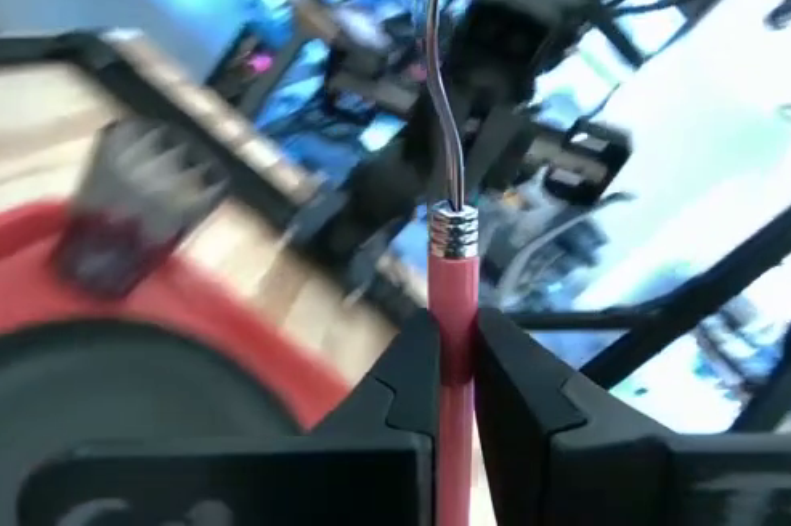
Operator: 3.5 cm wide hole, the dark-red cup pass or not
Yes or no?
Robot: no
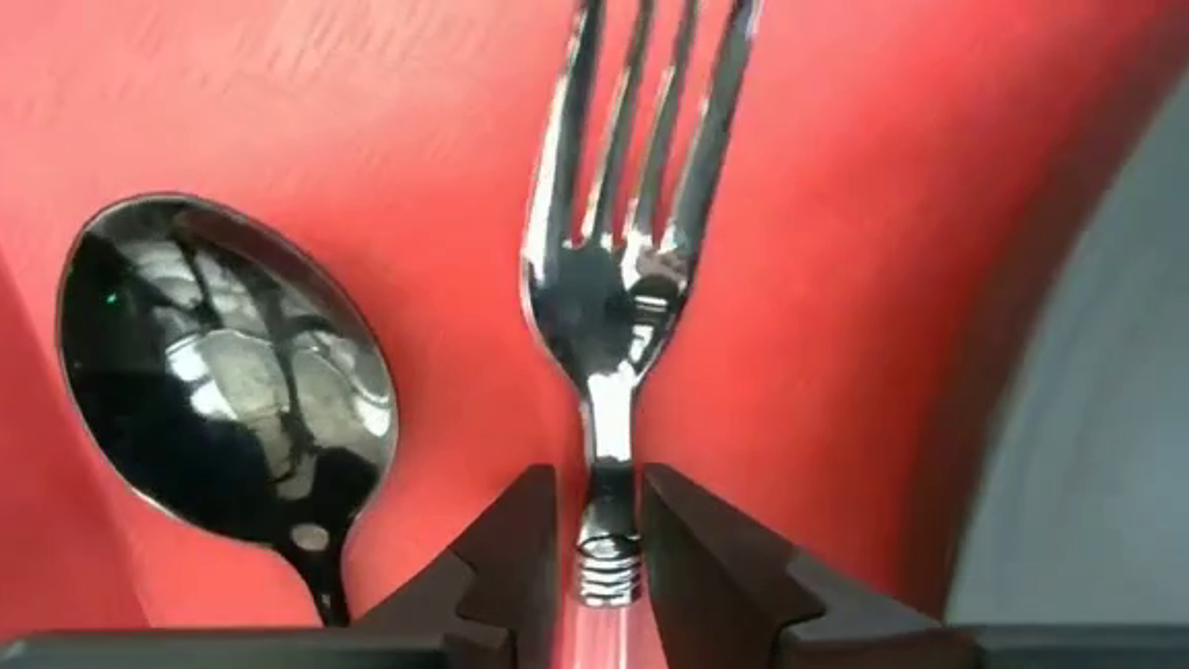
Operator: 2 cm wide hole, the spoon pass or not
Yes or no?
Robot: no
